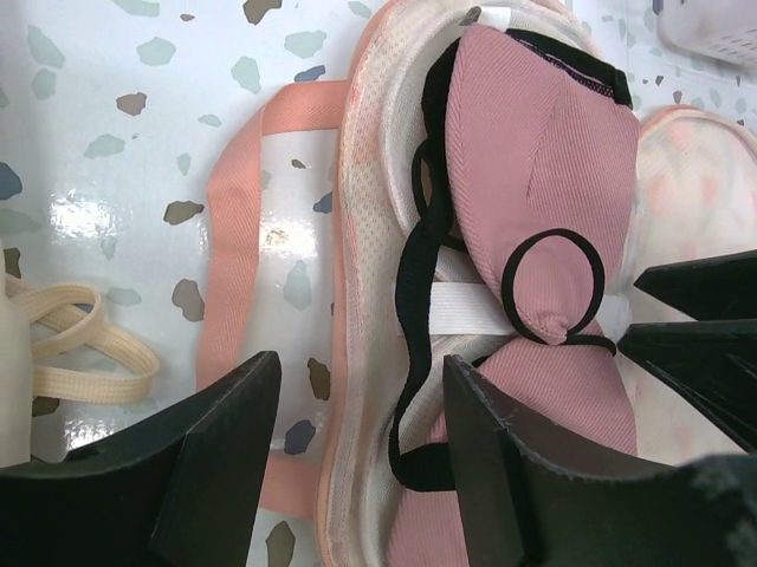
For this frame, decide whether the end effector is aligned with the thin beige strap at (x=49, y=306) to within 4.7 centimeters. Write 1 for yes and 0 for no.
0

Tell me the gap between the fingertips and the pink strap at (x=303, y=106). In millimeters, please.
119 millimeters

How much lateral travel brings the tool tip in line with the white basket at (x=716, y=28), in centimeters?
21.2 centimeters right

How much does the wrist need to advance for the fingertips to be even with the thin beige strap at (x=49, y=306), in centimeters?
1.7 centimeters

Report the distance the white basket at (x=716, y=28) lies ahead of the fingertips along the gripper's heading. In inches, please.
8.7 inches

